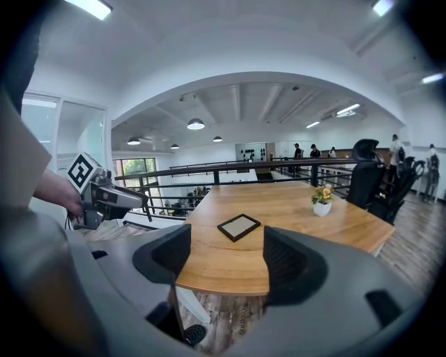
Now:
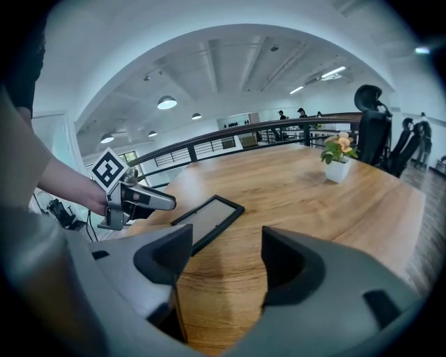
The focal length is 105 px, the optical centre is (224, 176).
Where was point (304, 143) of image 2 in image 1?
[310, 181]
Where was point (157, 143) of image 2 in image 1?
[177, 156]
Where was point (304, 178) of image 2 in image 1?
[298, 211]
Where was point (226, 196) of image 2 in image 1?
[249, 215]
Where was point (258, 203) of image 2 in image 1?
[267, 221]
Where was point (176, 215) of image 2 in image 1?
[216, 222]
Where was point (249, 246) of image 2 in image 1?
[261, 240]
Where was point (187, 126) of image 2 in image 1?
[207, 146]
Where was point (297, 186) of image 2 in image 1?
[292, 215]
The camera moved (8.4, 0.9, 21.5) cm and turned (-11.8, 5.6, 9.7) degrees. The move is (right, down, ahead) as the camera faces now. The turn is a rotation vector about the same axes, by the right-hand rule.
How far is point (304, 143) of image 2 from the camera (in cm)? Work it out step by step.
Match in image 1: (310, 181)
Lens distortion: too large to triangulate
Depth by eye ≈ 95.2 cm
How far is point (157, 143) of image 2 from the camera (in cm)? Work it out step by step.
Match in image 1: (177, 156)
Lens distortion: too large to triangulate
Depth by eye ≈ 538.9 cm
